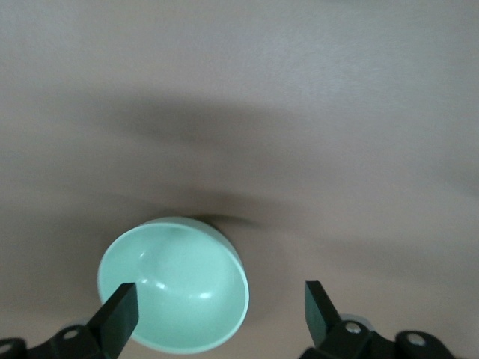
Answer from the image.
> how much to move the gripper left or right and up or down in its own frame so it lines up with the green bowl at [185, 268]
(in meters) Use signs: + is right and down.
[-0.045, 0.045]
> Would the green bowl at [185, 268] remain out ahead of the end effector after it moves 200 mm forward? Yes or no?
No
